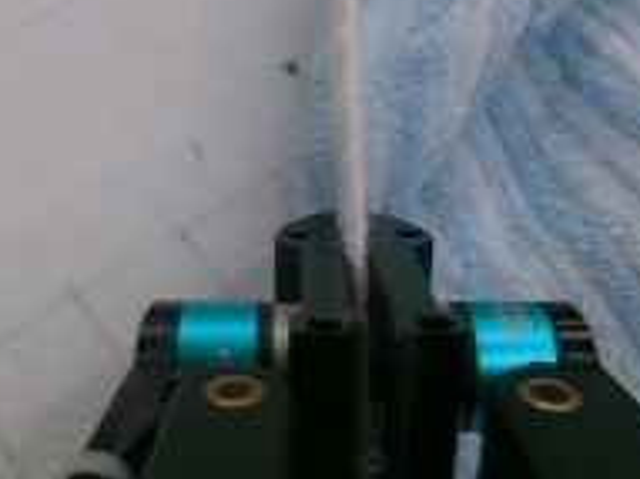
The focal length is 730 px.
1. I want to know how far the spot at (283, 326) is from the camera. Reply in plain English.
From the lens, the spot at (283, 326) is about 8.3 centimeters away.
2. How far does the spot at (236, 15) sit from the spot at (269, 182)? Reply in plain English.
The distance separating the spot at (269, 182) and the spot at (236, 15) is roughly 4.5 centimeters.
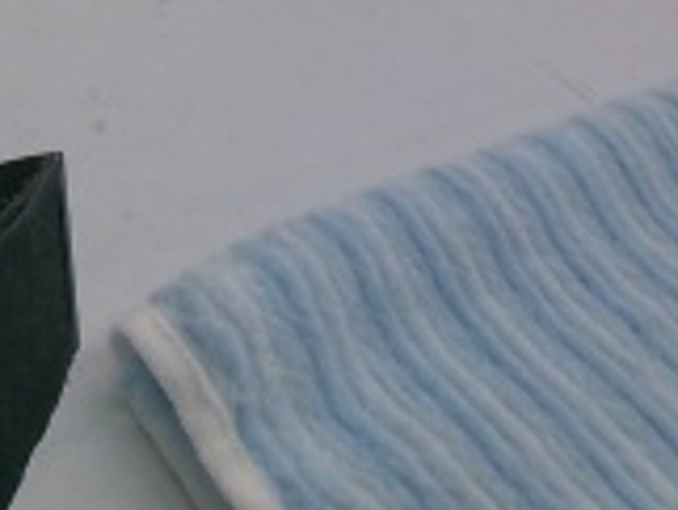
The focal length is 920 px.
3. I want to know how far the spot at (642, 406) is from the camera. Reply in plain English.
From the lens, the spot at (642, 406) is about 20.4 centimeters away.
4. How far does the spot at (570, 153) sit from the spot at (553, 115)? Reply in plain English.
The distance separating the spot at (553, 115) and the spot at (570, 153) is roughly 2.8 centimeters.
